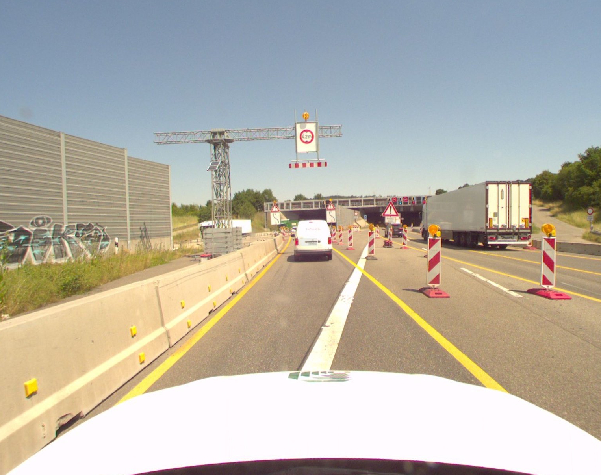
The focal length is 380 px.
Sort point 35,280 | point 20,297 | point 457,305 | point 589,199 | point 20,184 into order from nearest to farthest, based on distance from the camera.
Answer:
point 457,305, point 20,297, point 35,280, point 20,184, point 589,199

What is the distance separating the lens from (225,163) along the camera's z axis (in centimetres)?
2042

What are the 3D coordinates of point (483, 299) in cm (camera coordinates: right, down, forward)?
(373, 125, 764)

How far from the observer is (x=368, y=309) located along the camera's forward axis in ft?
22.7

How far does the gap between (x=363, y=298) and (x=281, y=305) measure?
1.76 m

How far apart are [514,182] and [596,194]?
55805 millimetres

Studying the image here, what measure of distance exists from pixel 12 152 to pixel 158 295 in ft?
46.9

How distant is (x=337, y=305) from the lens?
289 inches

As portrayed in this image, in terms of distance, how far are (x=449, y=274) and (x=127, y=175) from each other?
58.9 feet

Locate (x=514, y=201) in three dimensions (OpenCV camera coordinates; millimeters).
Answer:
(11949, -1990, 20793)

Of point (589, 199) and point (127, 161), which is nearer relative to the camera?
point (127, 161)

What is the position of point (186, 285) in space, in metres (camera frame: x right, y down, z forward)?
(-1.81, 0.76, 6.21)

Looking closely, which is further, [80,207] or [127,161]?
[127,161]

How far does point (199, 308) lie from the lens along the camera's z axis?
21.5 feet

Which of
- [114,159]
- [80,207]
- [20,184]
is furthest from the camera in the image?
[114,159]

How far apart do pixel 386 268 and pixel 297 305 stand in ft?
22.2

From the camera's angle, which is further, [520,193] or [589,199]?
[589,199]

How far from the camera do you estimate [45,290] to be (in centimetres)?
911

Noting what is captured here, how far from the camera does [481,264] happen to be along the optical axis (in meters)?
14.2

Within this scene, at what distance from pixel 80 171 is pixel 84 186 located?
0.69 metres

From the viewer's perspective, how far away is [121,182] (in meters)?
21.1

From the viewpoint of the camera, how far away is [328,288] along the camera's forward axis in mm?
9488

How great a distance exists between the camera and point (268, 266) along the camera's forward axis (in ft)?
49.8
